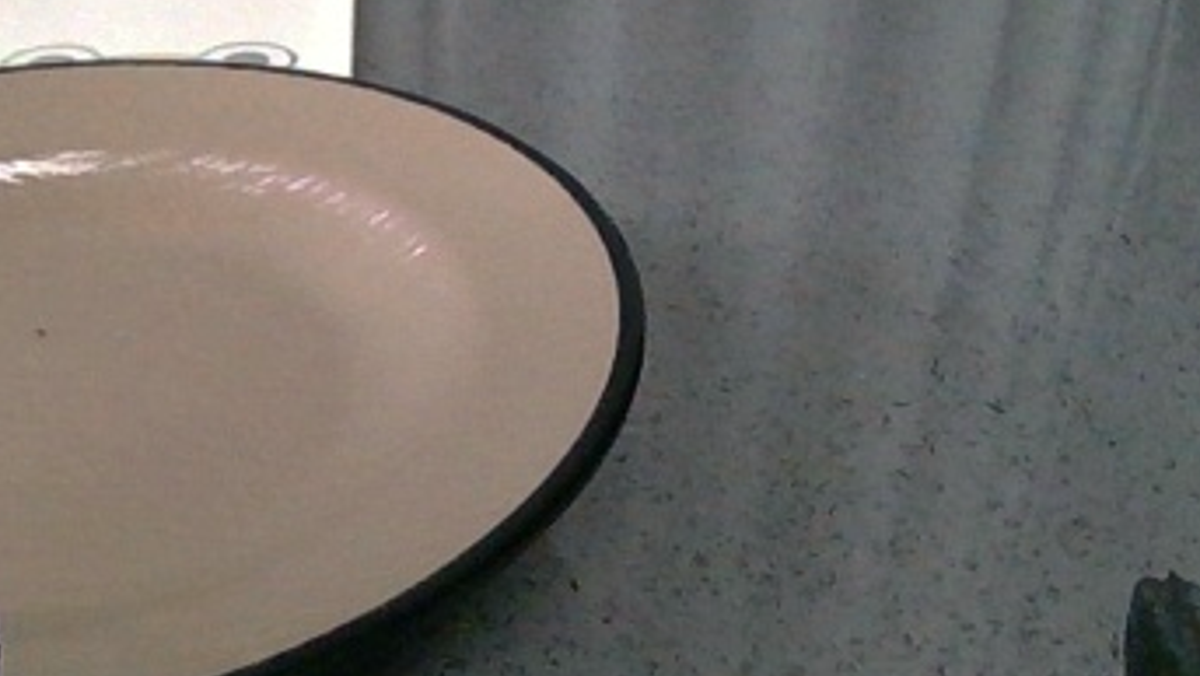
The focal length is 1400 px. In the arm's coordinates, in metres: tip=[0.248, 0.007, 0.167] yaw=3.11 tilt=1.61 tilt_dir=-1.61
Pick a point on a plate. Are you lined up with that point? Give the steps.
Plate: at (1, 359)
Going straight down, the gripper lands: below the picture
Error right in the picture ~ -0.100 m
Error up in the picture ~ 0.182 m
Picture right, in the arm's axes = (cos(yaw), sin(yaw)) = (cos(3.11), sin(3.11)) = (-1.000, 0.032)
Picture up, in the arm's axes = (-sin(yaw), cos(yaw)) = (-0.032, -1.000)
Move = error right * picture right + error up * picture up = -0.100 * (-1.000, 0.032) + 0.182 * (-0.032, -1.000) = (0.094, -0.185) m
Goal = tip + move = (0.248, 0.007) + (0.094, -0.185) = (0.342, -0.178) m
Length of the move = sqrt(0.094**2 + (-0.185)**2) = 0.208 m
Lined up (within 0.02 m)? 0.208 >= 0.02, so no
